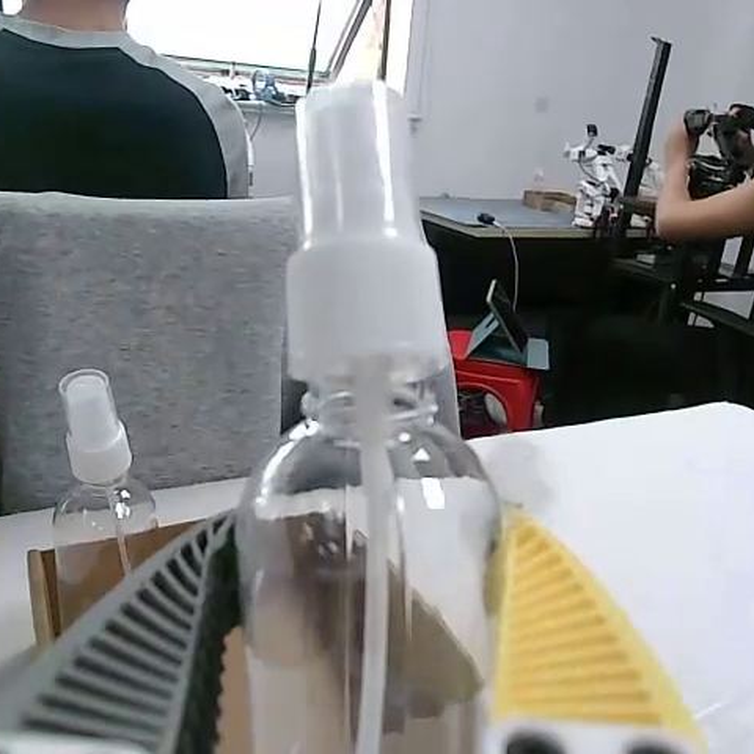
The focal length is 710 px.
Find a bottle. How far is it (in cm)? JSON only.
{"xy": [109, 509], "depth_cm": 29.6}
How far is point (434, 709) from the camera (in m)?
0.105
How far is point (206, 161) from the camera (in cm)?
68.8
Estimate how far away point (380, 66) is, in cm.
240.3
